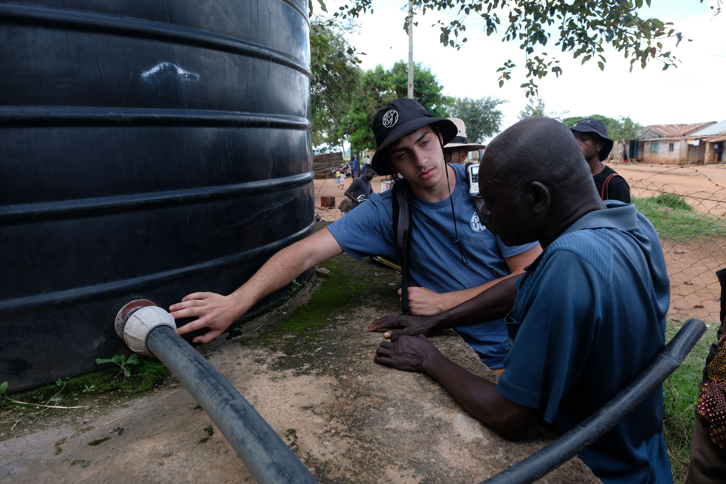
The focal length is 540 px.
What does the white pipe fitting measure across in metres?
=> Approximately 0.12m.
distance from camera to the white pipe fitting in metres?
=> The camera is 1.34m from the white pipe fitting.
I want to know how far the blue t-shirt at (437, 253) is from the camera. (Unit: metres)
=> It's 1.80m away.
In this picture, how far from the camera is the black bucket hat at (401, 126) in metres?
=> I'd estimate 1.71m.
